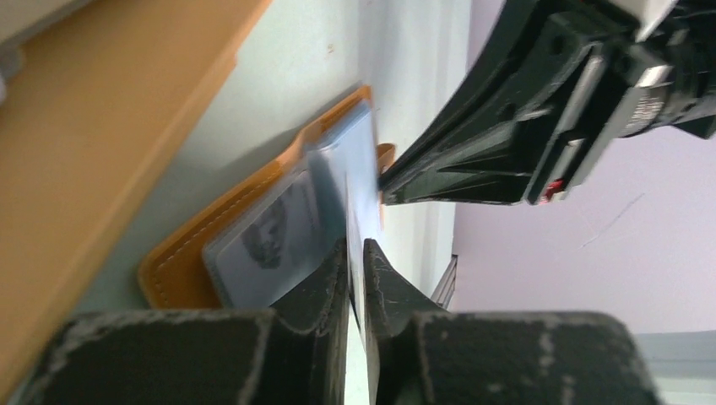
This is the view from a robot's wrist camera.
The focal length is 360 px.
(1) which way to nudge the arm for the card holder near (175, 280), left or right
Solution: Left!
